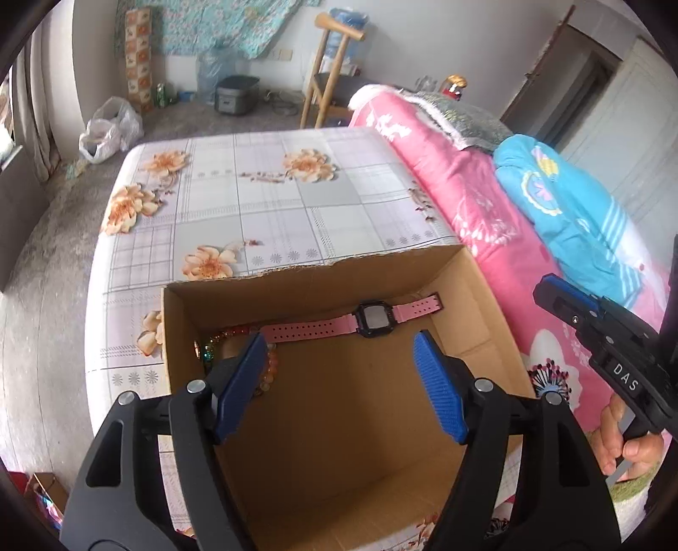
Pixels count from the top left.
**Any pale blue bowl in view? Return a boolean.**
false

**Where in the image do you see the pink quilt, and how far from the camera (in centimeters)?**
(x=466, y=191), 47.5 centimetres

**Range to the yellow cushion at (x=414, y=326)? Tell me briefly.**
This photo doesn't show any yellow cushion.

